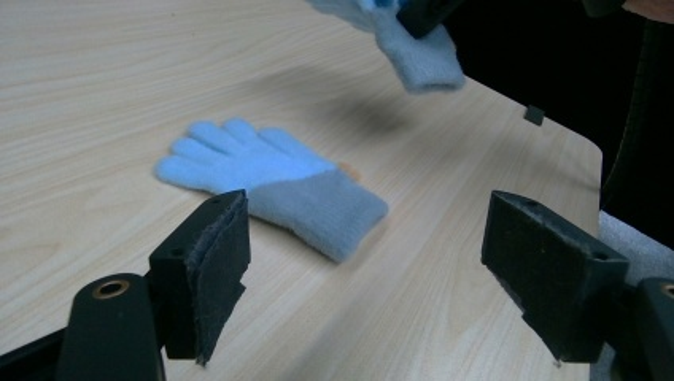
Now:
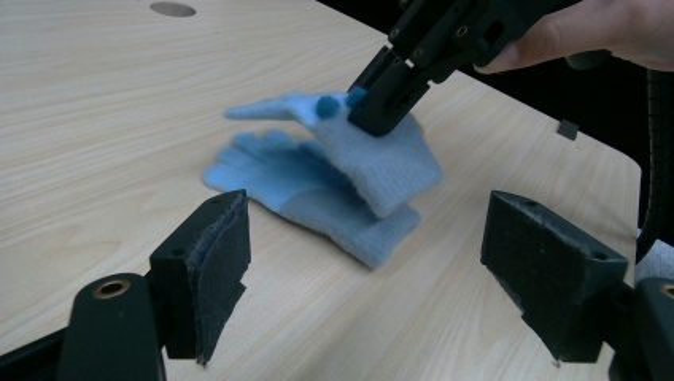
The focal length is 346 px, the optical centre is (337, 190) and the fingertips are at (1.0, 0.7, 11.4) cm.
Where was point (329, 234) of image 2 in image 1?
[292, 227]
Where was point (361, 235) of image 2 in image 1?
[326, 228]
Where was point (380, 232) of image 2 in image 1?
[346, 224]
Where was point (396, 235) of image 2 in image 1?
[362, 227]
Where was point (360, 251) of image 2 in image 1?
[324, 245]
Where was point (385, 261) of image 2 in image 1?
[351, 254]
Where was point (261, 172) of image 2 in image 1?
[221, 164]
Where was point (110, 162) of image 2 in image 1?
[48, 156]
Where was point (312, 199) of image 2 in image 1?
[274, 191]
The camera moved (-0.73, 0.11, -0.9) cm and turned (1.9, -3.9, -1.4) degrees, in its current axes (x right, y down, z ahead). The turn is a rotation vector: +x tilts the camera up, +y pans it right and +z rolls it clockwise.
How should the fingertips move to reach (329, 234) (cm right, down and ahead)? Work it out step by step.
Same point in image 1: (292, 227)
Lens distortion: small
Without the rotation = (292, 227) rotated by (-1.9, 3.9, 1.4) degrees = (315, 238)
Shift in x = 315 - 329 = -14 px
Pixels from centre = 315 - 337 = -22 px
Depth = (focal length * move right - pixels from centre * move ahead) / shift = (346 * (-0.73) - (-22) * (-0.9)) / (-14) = (-252.58 - 19.8) / (-14) = -272.38 / (-14) = 19.5 cm
Right of the camera = (x - centre x) * depth / focal length = (329 - 337) * 19.5 / 346 = -0.5 cm
Down from the camera = (y - centre y) * depth / focal length = (234 - 190) * 19.5 / 346 = 2.5 cm
Offset = (right, down, depth) - fingertips = (-0.5, 2.5, 19.5) - (1.0, 0.7, 11.4) = (-1.5, 1.8, 8.1) cm
Would the fingertips close on that exact spot? no
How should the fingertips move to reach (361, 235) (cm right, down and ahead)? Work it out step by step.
Same point in image 1: (326, 228)
Lens distortion: small
Without the rotation = (326, 228) rotated by (-1.9, 3.9, 1.4) degrees = (348, 240)
Shift in x = 348 - 361 = -13 px
Pixels from centre = 348 - 337 = 11 px
Depth = (focal length * move right - pixels from centre * move ahead) / shift = (346 * (-0.73) - 11 * (-0.9)) / (-13) = (-252.58 - (-9.9)) / (-13) = -242.68 / (-13) = 18.7 cm
Right of the camera = (x - centre x) * depth / focal length = (361 - 337) * 18.7 / 346 = 1.3 cm
Down from the camera = (y - centre y) * depth / focal length = (235 - 190) * 18.7 / 346 = 2.4 cm
Offset = (right, down, depth) - fingertips = (1.3, 2.4, 18.7) - (1.0, 0.7, 11.4) = (0.3, 1.7, 7.3) cm
Would the fingertips close on that exact spot? no
